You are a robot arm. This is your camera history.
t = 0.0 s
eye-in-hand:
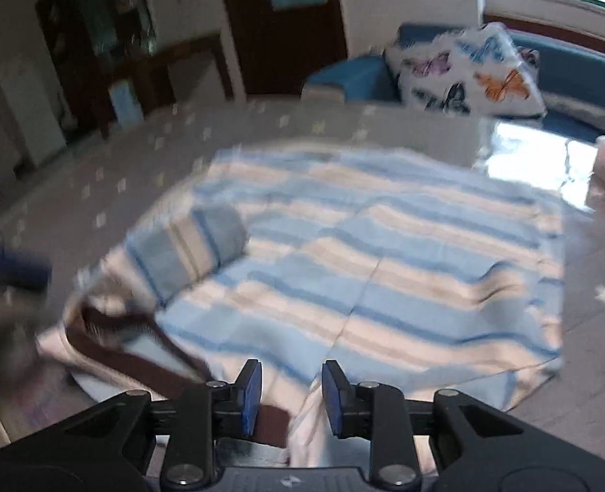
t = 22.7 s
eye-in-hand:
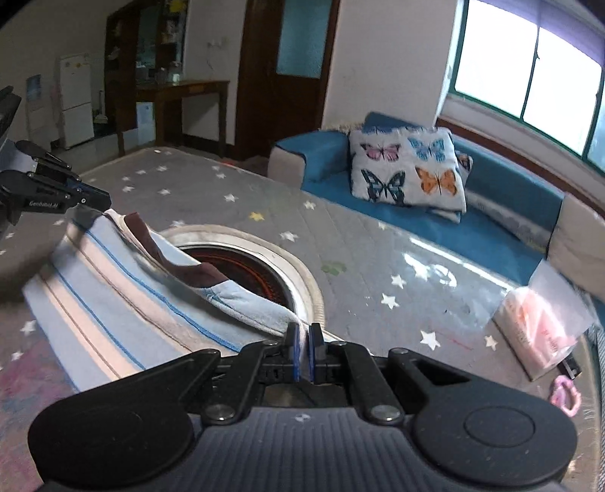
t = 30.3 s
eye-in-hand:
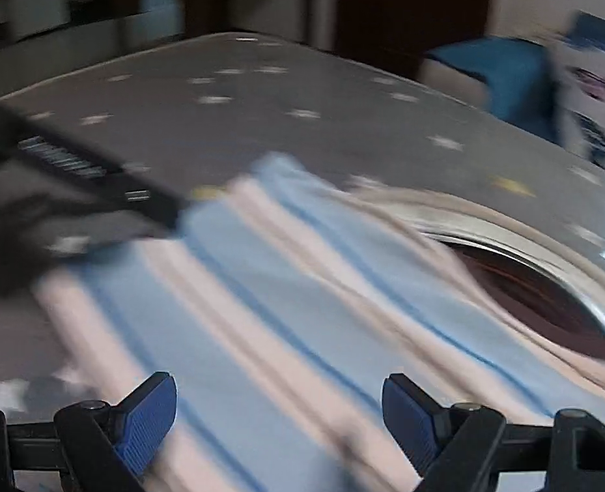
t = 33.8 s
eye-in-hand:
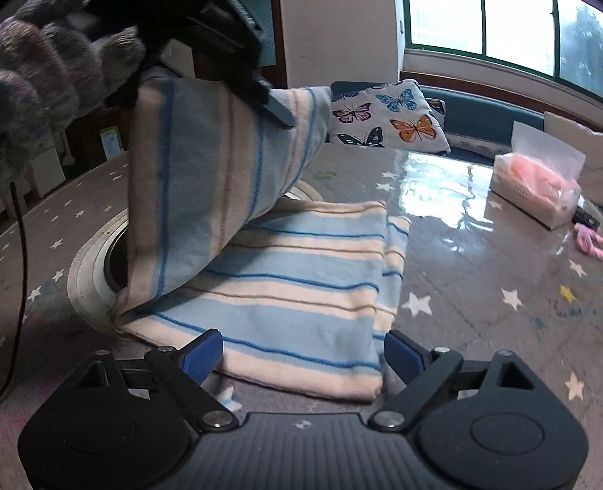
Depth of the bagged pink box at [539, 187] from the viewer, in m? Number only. 0.28
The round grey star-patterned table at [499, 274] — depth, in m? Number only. 0.22
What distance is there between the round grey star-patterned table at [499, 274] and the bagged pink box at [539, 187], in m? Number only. 0.17
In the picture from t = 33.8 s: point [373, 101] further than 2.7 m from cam Nope.
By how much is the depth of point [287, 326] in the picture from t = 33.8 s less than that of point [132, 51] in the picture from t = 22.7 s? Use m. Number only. 2.57
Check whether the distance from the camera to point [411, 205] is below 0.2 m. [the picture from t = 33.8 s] Nope.
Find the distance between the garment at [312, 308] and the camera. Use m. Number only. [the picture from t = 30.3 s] 0.25
